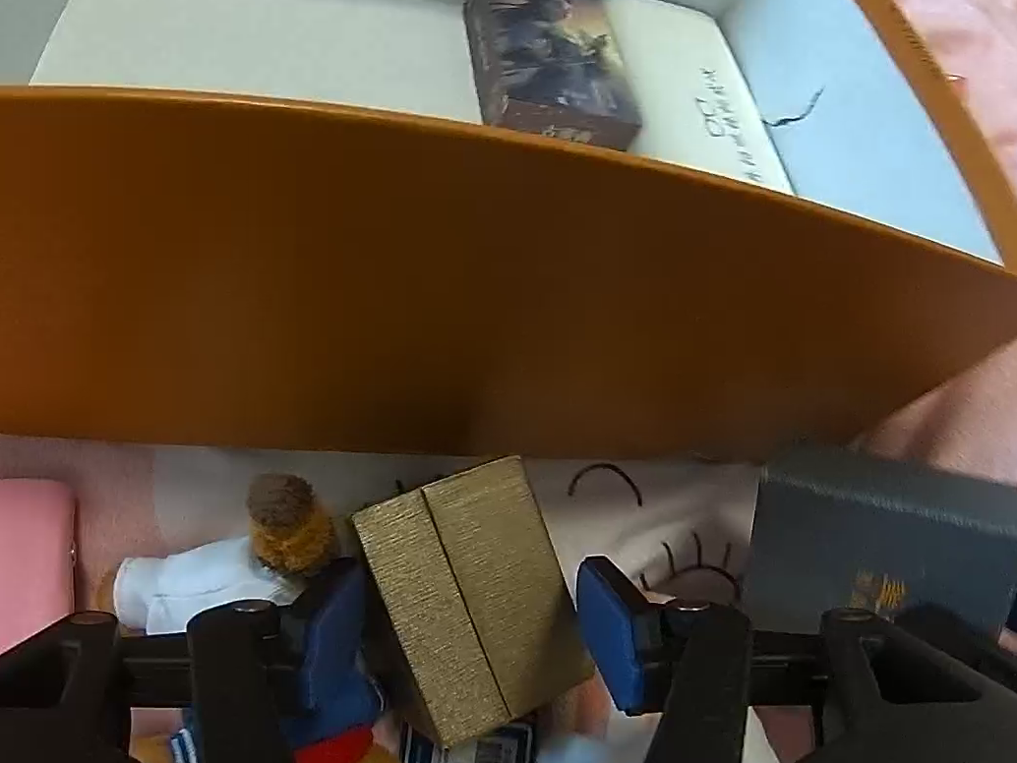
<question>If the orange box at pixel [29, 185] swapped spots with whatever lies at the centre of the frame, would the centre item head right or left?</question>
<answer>Left</answer>
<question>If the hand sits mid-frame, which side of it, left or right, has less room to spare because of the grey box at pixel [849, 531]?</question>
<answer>Right</answer>
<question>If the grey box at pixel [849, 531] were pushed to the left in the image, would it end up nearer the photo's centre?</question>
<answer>Yes</answer>
